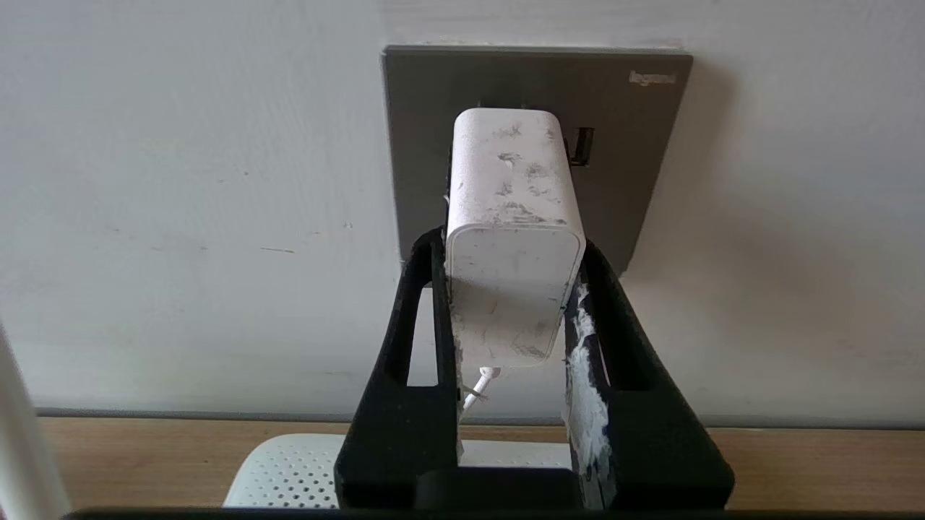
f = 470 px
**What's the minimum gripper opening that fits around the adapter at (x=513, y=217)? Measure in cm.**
3.1 centimeters

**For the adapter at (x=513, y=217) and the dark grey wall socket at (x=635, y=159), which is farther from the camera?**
the dark grey wall socket

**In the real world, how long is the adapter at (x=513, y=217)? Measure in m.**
0.073 meters

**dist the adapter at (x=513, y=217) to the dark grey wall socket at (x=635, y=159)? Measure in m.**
0.080 meters

